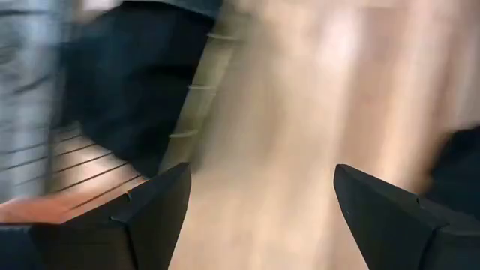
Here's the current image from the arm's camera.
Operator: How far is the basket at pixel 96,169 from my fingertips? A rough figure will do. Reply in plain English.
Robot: Measured from the fingertips, the basket at pixel 96,169 is 27 cm away.
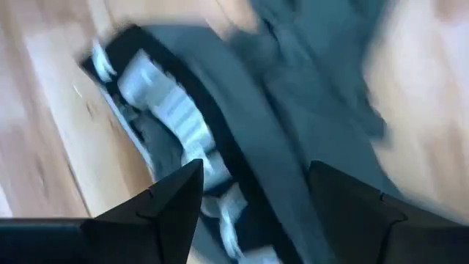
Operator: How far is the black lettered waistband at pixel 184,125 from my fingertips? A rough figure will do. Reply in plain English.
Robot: Measured from the fingertips, the black lettered waistband at pixel 184,125 is 5 cm away.
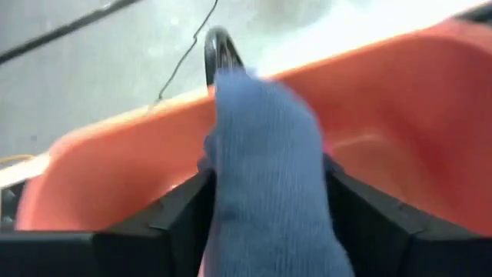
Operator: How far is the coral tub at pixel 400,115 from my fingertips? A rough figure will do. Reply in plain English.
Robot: Measured from the fingertips, the coral tub at pixel 400,115 is 8 cm away.
